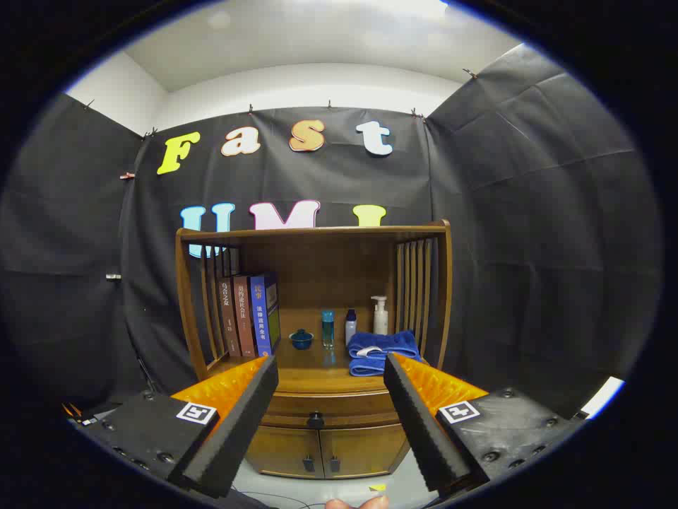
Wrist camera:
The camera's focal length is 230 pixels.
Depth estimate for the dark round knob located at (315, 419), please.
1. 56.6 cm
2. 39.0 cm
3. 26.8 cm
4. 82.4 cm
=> 2
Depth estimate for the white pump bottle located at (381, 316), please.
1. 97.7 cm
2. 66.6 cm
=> 2
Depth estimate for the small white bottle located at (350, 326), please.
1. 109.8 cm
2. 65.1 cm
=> 2
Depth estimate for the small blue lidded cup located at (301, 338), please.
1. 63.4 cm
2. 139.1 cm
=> 1
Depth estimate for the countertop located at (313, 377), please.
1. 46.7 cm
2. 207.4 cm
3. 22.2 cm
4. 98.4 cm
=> 1
